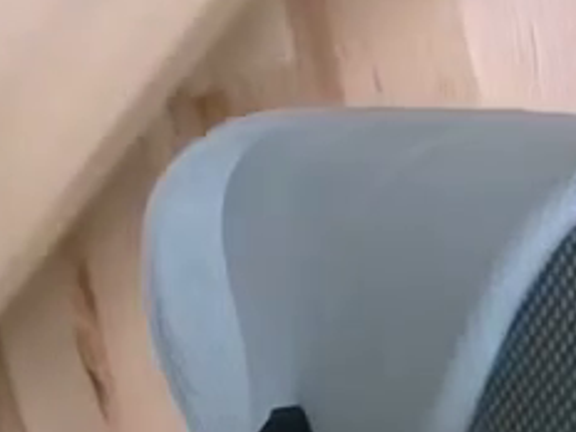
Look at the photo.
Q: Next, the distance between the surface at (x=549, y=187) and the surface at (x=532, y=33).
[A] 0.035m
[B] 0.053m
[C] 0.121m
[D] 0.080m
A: C
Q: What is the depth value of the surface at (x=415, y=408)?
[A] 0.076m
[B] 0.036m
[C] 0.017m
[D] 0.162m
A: A
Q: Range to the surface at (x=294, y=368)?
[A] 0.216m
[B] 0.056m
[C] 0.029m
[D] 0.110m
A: D
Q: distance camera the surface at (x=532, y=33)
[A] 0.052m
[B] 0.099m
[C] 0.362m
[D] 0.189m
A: D
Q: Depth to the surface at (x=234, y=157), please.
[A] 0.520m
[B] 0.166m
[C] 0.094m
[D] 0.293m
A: B
